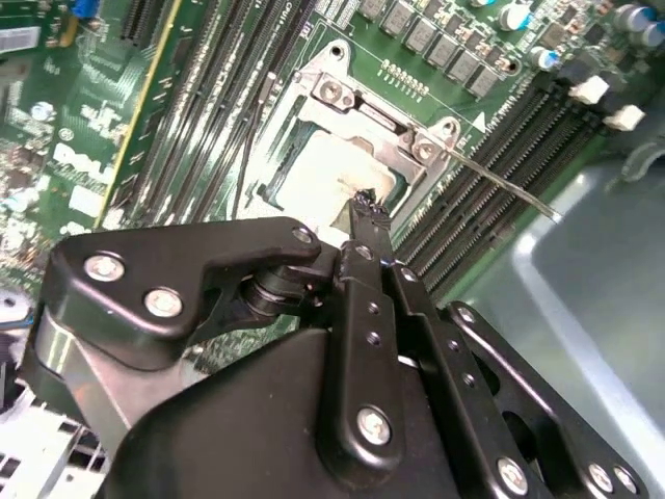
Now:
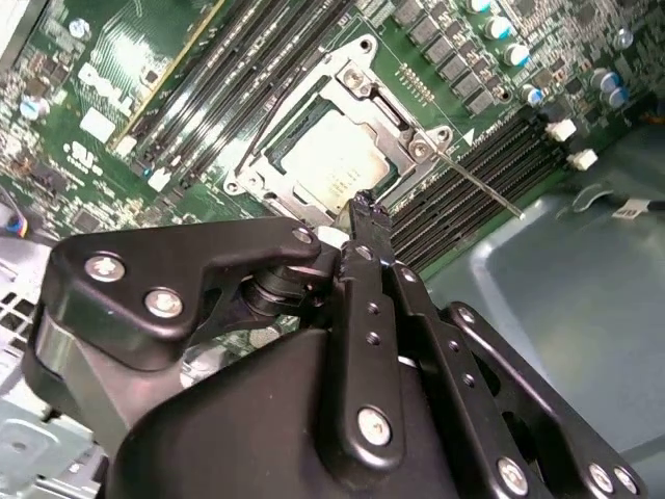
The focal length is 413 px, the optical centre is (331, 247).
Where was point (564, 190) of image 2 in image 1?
[610, 158]
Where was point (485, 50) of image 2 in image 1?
[476, 21]
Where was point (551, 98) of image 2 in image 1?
[569, 55]
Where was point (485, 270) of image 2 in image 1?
[531, 266]
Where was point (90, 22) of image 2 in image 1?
[52, 102]
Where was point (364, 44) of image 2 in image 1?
[335, 50]
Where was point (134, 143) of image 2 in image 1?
[122, 214]
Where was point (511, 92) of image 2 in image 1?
[518, 60]
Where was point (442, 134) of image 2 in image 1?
[447, 127]
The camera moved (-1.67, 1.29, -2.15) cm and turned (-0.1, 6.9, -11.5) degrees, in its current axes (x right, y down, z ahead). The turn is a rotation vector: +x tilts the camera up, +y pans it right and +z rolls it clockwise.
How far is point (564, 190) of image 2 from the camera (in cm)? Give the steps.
In image 1: (610, 158)
Lens distortion: small
With the camera's turn undone = (610, 158) rotated by (0.1, -6.9, 11.5) degrees = (554, 212)
Shift in y = 212 − 190 = 22 px
Pixels from centre = 212 − 247 = -35 px
Depth = (focal length × move down − pixels from centre × move ahead) ÷ shift = (413 × 1.29 − (-35) × (-2.15)) ÷ 22 = (532.77 − 75.25) ÷ 22 = 457.52 ÷ 22 = 20.8 cm
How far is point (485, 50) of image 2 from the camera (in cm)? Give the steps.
In image 1: (476, 21)
Lens distortion: small
With the camera's turn undone = (476, 21) rotated by (0.1, -6.9, 11.5) degrees = (462, 56)
Shift in x = 462 − 485 = -23 px
Pixels from centre = 462 − 331 = 131 px
Depth = (focal length × move right − pixels from centre × move ahead) ÷ shift = (413 × (-1.67) − 131 × (-2.15)) ÷ (-23) = (-689.71 − (-281.65)) ÷ (-23) = -408.06 ÷ (-23) = 17.7 cm
